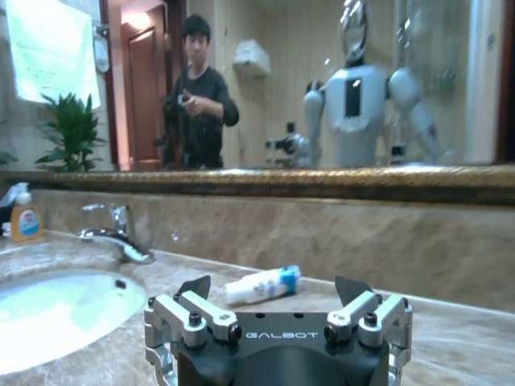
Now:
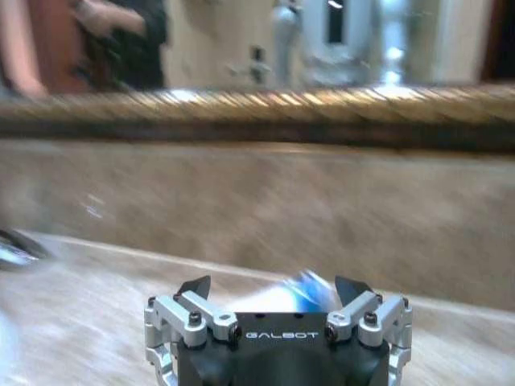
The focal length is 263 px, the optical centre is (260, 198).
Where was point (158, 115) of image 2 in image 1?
[217, 180]
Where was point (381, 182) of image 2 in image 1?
[335, 218]
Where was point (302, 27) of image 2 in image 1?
[326, 106]
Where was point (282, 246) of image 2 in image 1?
[283, 256]
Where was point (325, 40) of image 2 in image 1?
[345, 114]
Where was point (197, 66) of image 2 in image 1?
[248, 130]
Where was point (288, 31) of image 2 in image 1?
[318, 107]
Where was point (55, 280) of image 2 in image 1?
[159, 269]
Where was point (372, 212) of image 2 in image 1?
[331, 235]
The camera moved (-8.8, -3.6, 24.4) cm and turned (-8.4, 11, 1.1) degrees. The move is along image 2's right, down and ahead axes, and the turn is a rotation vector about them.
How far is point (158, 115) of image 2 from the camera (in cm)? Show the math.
Match in image 1: (217, 180)
Lens distortion: small, but non-square pixels can throw off triangulation
Depth ≈ 34.8 cm
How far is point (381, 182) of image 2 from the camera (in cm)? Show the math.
Match in image 1: (335, 218)
Lens distortion: small
Without the rotation = (335, 218) rotated by (8.4, -11, -1.1) degrees = (283, 178)
Disparity in x = 283 - 381 = -98 px
Pixels from centre = 283 - 260 = 23 px
Depth = (focal length · move right - pixels from centre · move ahead) / disparity = (263 · (-8.8) - 23 · 24.4) / (-98) = (-2314.4 - 561.2) / (-98) = -2875.6 / (-98) = 29.3 cm
